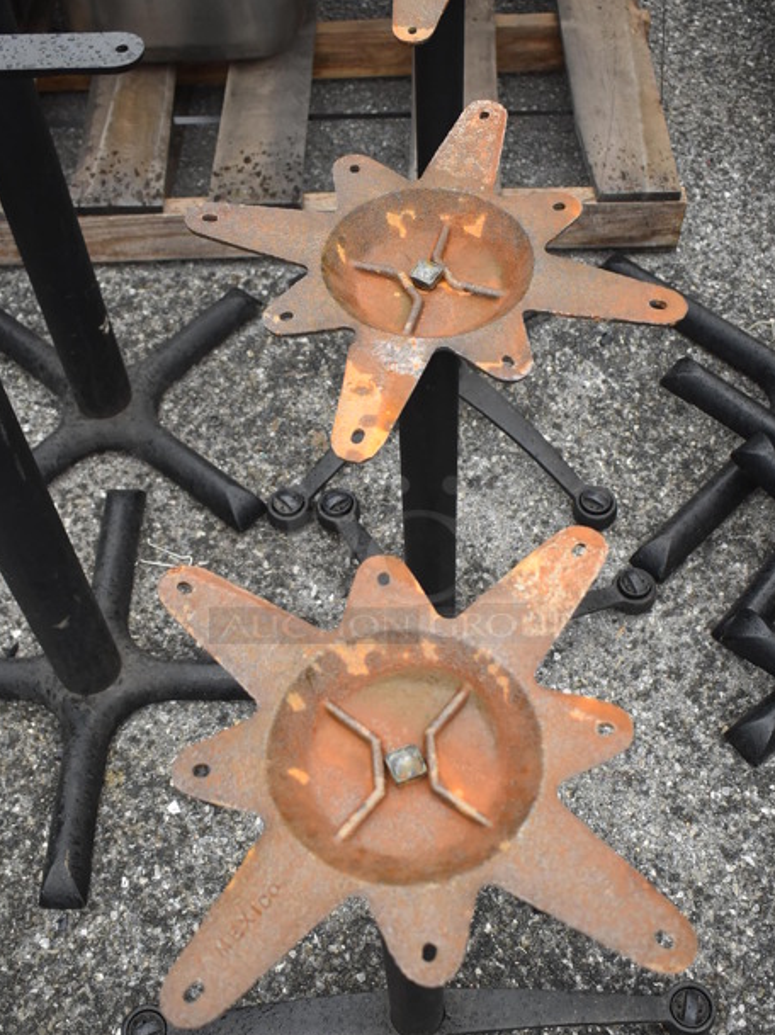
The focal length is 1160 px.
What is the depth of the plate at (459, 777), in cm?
67.9
